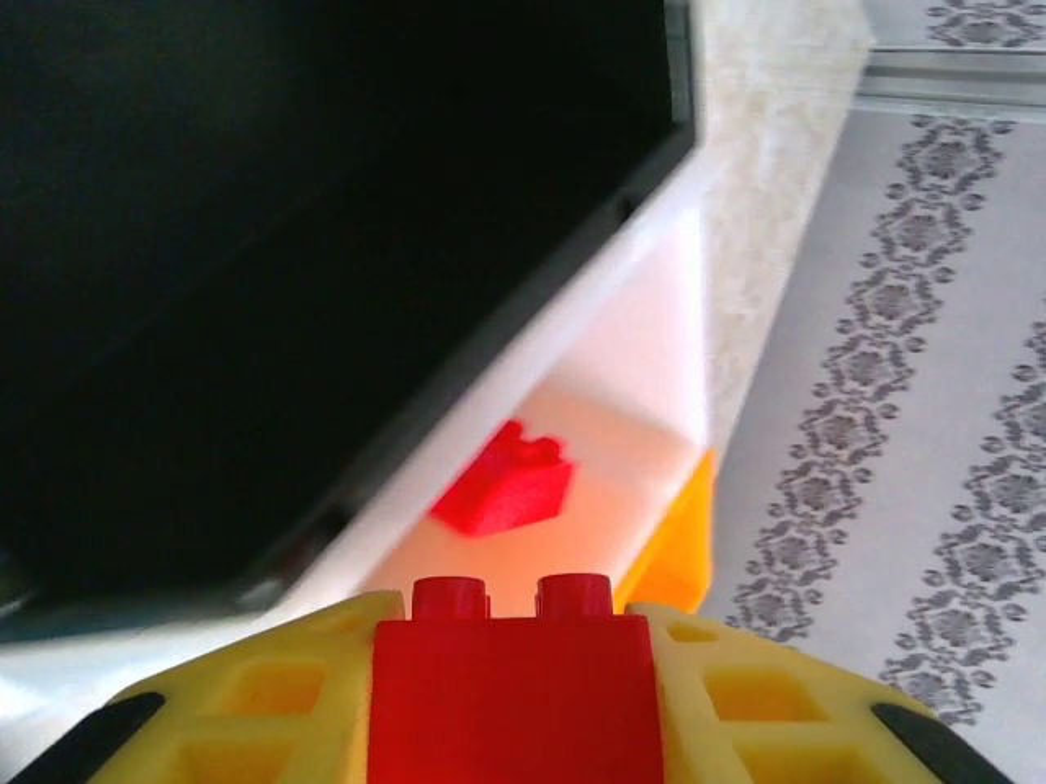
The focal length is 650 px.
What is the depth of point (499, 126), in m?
0.164
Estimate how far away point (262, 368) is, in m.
0.124
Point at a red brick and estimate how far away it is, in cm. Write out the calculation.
Pixel: (518, 694)
Edges: (373, 679), (654, 679)
Size in pixels = 654 - 373 = 281 px
True size ≈ 3.1 cm
Depth = focal length · true size / size in pixels = 650 · 3.1 / 281 = 7.2 cm
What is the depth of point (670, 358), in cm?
20.6
